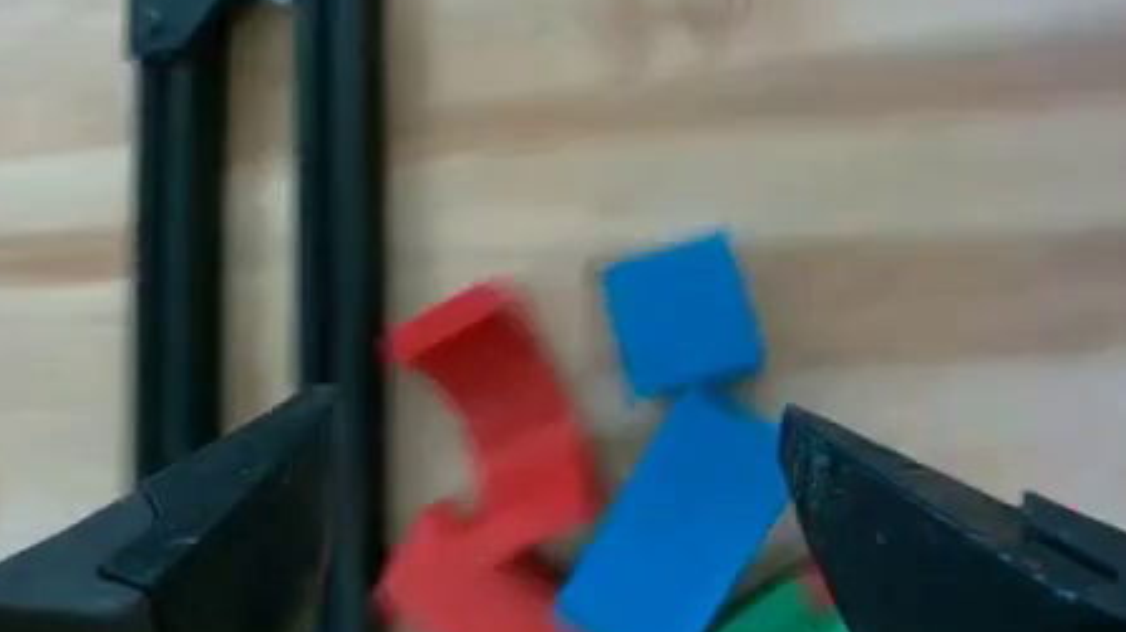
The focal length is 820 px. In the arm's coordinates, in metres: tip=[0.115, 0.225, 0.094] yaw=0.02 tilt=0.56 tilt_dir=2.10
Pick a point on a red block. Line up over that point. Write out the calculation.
Red block: pixel (487, 386)
Where the gripper would land: (643, 408)
Offset right in the image ≈ -0.037 m
Offset up in the image ≈ 0.006 m
Image right, in the arm's axes = (cos(yaw), sin(yaw)) = (cos(0.02), sin(0.02)) = (1.000, 0.020)
Image up, in the arm's axes = (-sin(yaw), cos(yaw)) = (-0.020, 1.000)
Move = offset right * image right + offset up * image up = -0.037 * (1.000, 0.020) + 0.006 * (-0.020, 1.000) = (-0.037, 0.005) m
Target = tip + move = (0.115, 0.225) + (-0.037, 0.005) = (0.078, 0.230) m
Length of the move = sqrt((-0.037)^2 + 0.005^2) = 0.037 m
Lined up before moving (within 0.02 m)? 0.037 >= 0.02, so no
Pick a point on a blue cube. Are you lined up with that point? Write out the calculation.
Blue cube: pixel (681, 310)
Where the gripper would land: (643, 408)
Offset right in the image ≈ 0.011 m
Offset up in the image ≈ 0.023 m
Image right, in the arm's axes = (cos(yaw), sin(yaw)) = (cos(0.02), sin(0.02)) = (1.000, 0.020)
Image up, in the arm's axes = (-sin(yaw), cos(yaw)) = (-0.020, 1.000)
Move = offset right * image right + offset up * image up = 0.011 * (1.000, 0.020) + 0.023 * (-0.020, 1.000) = (0.011, 0.023) m
Target = tip + move = (0.115, 0.225) + (0.011, 0.023) = (0.126, 0.248) m
Length of the move = sqrt(0.011^2 + 0.023^2) = 0.025 m
Lined up (within 0.02 m)? 0.025 >= 0.02, so no
